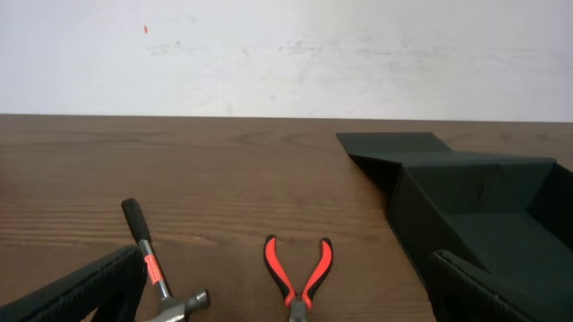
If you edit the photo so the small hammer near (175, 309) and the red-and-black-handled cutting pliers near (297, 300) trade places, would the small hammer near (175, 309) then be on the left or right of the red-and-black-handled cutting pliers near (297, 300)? Right.
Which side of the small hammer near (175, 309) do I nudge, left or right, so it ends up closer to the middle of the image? Left.
